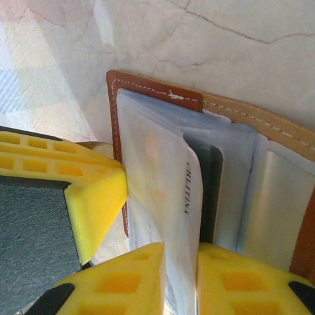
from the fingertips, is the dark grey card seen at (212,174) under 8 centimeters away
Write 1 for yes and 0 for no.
1

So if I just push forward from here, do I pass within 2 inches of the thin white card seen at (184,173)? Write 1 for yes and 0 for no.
1

